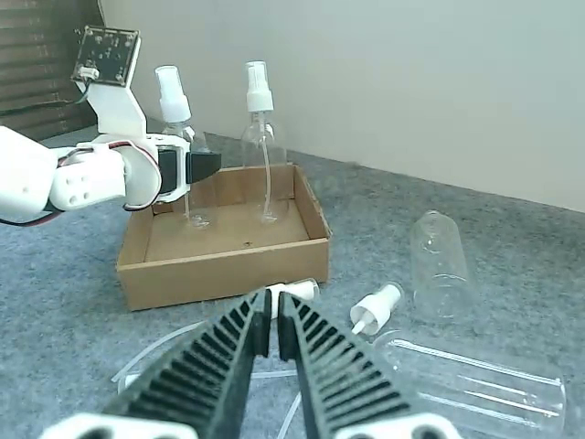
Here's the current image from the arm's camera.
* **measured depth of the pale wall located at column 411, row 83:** 0.434 metres.
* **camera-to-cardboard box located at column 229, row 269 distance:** 0.298 metres.
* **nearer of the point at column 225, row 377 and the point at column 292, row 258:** The point at column 225, row 377.
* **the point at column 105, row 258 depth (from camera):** 0.362 metres.
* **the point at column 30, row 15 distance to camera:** 0.585 metres.
